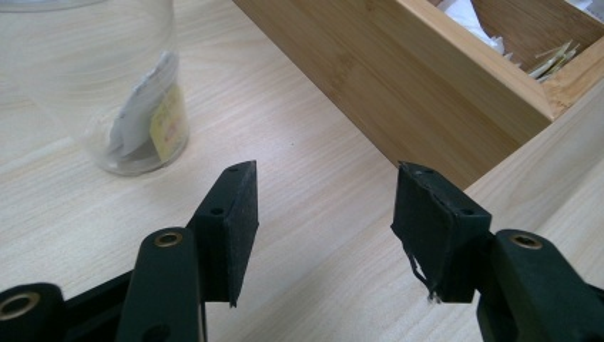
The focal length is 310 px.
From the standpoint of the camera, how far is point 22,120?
0.520 feet

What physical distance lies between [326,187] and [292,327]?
2.68 inches

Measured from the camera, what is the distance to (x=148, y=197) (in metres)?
0.146

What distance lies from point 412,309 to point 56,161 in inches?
7.14

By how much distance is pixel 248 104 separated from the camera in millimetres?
183

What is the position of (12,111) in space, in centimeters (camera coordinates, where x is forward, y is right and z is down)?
(16.0, -15.1, -3.1)

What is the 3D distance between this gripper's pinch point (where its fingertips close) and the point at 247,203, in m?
0.034

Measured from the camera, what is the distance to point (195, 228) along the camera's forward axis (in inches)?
2.87

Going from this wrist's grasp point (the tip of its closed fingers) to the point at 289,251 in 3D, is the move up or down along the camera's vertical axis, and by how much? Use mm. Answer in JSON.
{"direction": "down", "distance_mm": 29}

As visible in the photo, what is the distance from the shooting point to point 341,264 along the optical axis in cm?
14.3

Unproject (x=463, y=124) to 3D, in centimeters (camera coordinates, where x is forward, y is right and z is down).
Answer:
(12.8, 6.7, -1.9)

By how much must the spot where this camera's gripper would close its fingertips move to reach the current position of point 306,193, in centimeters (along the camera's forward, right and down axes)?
(4.5, -0.7, 0.4)

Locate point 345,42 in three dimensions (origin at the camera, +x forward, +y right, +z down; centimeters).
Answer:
(16.0, 2.2, -6.7)

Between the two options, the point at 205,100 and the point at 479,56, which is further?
the point at 205,100

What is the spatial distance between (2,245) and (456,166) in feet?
0.650

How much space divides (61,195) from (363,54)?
0.518ft

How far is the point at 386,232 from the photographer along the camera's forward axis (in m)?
0.153

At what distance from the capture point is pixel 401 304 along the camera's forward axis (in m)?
0.137

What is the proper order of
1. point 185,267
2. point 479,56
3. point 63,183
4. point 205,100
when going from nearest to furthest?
point 185,267
point 479,56
point 63,183
point 205,100

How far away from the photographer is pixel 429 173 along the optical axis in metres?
0.093

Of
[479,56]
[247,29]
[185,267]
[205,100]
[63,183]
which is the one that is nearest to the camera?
[185,267]

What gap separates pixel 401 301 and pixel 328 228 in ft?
0.149

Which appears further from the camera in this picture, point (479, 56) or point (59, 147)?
point (59, 147)

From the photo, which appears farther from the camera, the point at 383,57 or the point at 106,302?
the point at 383,57

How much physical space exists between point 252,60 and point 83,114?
0.381 feet

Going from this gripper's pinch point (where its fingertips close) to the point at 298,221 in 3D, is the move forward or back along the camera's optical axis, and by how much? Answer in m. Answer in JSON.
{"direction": "forward", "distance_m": 0.037}

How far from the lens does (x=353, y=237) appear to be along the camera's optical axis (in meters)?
0.150
